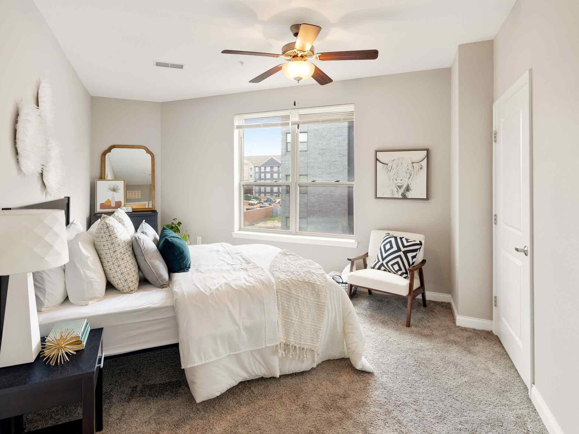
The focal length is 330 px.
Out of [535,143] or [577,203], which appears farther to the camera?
[535,143]

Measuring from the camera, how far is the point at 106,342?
1970mm

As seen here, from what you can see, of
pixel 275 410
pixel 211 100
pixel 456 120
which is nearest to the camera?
pixel 275 410

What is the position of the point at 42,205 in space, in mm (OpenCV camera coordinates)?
(-1886, -89, 2442)

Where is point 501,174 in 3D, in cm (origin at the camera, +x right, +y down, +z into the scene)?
(176, -36, 283)

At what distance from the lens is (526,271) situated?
2262mm

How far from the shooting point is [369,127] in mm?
4092

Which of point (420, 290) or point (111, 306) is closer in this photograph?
point (111, 306)

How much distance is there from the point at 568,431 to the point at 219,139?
4514mm

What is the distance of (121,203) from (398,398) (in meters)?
4.18

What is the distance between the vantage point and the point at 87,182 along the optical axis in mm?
4342

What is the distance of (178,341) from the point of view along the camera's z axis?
2133mm

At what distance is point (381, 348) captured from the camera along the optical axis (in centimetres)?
275

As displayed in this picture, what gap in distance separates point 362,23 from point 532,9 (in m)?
1.13

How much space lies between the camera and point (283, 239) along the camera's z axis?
4.59 metres

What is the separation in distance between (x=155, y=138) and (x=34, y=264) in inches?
158

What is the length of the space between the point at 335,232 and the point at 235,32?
8.76 feet

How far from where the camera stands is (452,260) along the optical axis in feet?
12.1

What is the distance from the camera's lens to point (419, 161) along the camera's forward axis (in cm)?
388

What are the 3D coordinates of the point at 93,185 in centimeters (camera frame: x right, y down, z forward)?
(-278, -45, 456)

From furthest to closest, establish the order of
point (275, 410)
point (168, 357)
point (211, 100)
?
point (211, 100) > point (168, 357) > point (275, 410)

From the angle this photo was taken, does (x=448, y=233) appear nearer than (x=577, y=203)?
No

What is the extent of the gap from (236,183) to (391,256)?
2.43 m
